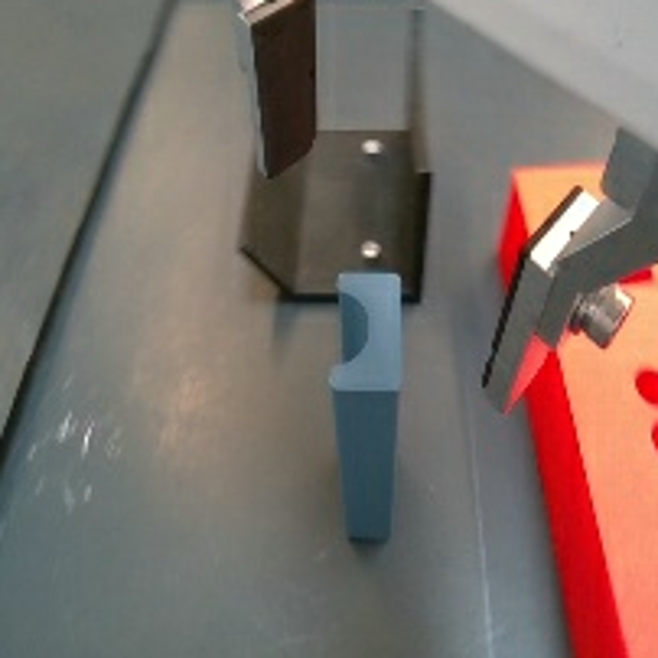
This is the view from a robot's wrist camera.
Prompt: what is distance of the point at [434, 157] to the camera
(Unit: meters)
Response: approx. 0.371m

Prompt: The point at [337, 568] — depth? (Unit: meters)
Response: approx. 0.238m

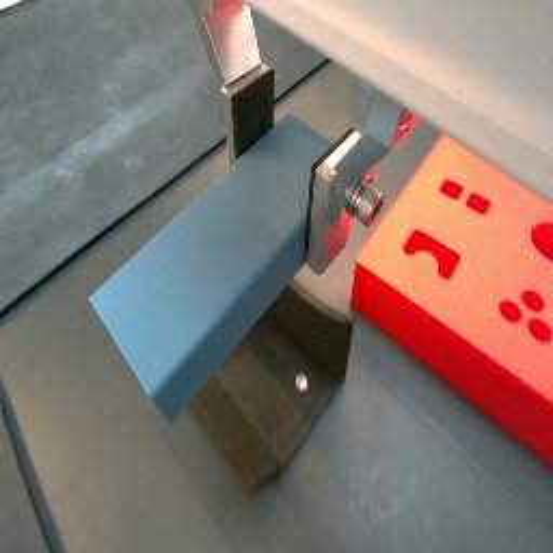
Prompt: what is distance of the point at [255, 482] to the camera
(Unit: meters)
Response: approx. 0.222m

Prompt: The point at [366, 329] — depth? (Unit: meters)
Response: approx. 0.310m

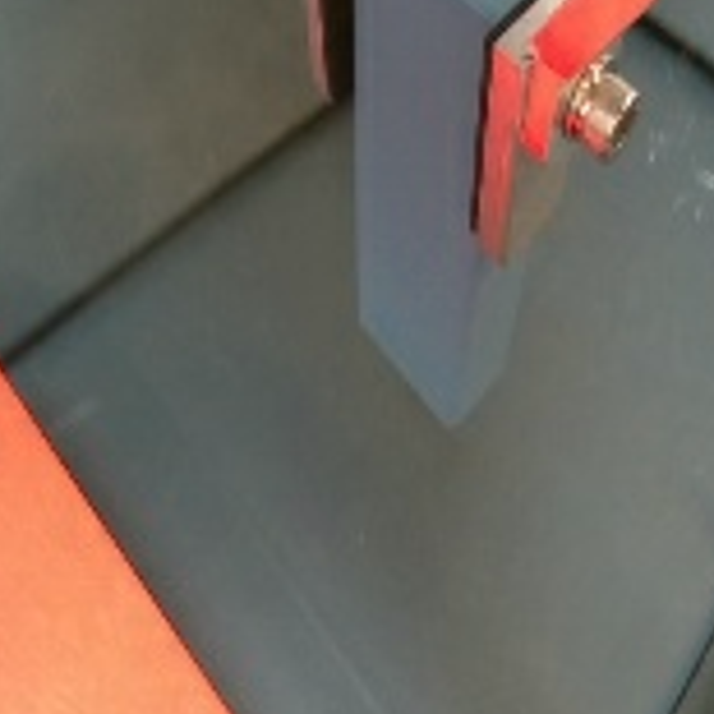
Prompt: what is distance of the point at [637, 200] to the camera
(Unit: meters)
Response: approx. 0.285m

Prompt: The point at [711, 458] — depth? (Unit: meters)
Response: approx. 0.237m

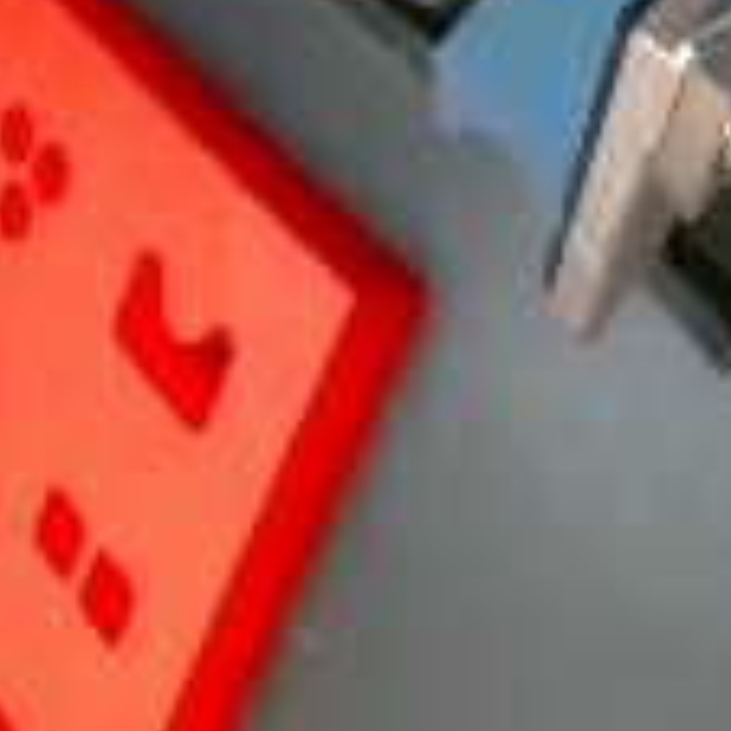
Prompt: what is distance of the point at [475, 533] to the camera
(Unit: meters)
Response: approx. 0.320m

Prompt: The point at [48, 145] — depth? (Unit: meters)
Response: approx. 0.330m

